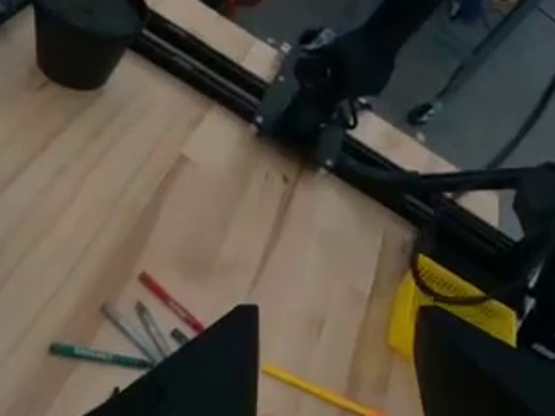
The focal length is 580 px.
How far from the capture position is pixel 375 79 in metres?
0.688

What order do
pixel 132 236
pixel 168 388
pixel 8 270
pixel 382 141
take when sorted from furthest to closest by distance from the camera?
pixel 382 141 > pixel 132 236 > pixel 8 270 > pixel 168 388

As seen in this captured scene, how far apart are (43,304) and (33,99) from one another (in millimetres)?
246

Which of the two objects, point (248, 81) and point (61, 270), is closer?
point (61, 270)

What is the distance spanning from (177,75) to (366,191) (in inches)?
11.72

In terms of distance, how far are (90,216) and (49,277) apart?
0.081 meters

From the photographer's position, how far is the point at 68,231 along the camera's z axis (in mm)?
555

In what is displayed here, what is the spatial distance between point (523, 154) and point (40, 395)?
2.999 metres

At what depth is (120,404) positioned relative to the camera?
0.221ft

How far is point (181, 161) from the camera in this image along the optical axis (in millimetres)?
679

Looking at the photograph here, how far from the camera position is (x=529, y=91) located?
353.7cm

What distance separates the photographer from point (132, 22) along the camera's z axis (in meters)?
0.641

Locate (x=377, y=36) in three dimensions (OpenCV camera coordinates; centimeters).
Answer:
(11.0, -18.8, 64.3)

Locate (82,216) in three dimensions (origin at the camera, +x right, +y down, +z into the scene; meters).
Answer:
(-0.190, 0.009, 0.571)

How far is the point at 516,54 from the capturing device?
3.800 meters

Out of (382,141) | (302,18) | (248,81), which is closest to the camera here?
(248,81)

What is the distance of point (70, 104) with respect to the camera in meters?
0.651

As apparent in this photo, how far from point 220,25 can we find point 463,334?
0.846 m

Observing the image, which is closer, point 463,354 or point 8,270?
point 463,354

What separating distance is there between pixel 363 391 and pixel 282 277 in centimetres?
15.1

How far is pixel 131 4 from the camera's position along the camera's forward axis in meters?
0.658

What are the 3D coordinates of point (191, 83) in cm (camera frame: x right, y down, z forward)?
(-11.2, -16.3, 76.8)

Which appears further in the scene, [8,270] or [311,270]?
[311,270]
